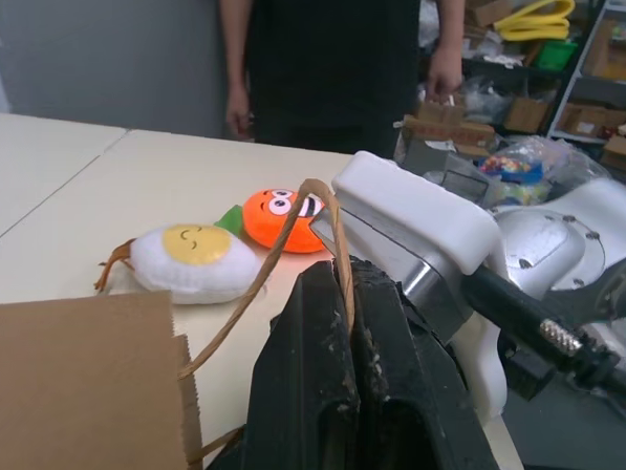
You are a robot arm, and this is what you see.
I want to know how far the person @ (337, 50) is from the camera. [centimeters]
85.8
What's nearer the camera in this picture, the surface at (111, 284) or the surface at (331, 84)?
surface at (111, 284)
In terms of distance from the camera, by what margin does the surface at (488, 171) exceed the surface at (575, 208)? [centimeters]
126.0
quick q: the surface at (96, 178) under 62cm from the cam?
Yes
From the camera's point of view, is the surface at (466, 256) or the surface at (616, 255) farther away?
surface at (616, 255)
